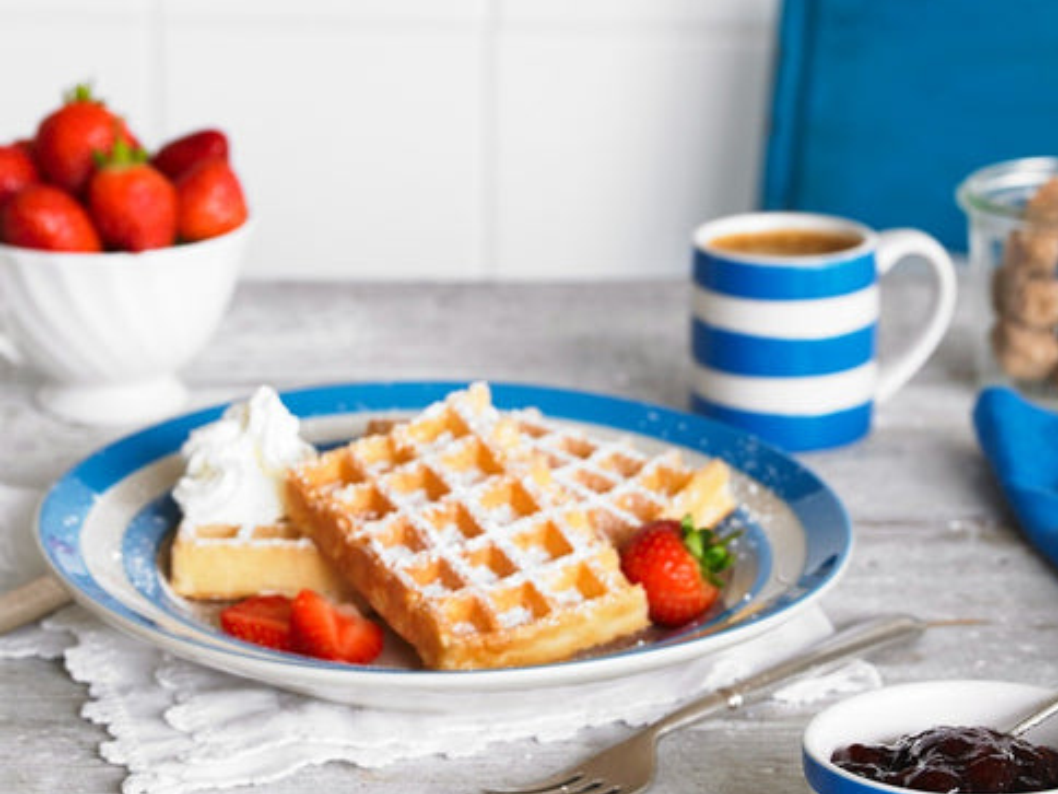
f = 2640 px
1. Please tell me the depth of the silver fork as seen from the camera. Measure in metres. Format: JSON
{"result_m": 0.727}
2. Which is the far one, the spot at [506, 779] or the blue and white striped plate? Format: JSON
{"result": "blue and white striped plate"}
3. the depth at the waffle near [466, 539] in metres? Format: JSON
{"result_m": 0.820}
